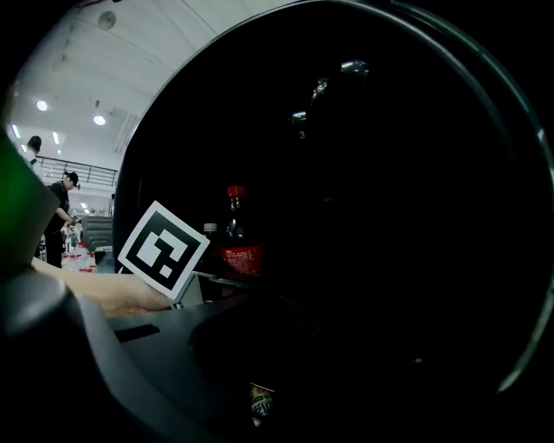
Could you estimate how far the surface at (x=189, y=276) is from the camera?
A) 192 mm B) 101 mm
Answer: B) 101 mm
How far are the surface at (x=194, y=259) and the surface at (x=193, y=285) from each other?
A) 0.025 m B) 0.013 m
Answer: A) 0.025 m
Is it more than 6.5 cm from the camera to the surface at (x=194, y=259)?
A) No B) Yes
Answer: B) Yes
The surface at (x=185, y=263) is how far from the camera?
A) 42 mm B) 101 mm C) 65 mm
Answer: B) 101 mm
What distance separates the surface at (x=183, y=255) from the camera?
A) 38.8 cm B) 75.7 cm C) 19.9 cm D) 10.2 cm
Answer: D) 10.2 cm
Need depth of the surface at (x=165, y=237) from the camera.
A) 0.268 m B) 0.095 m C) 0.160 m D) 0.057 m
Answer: B) 0.095 m
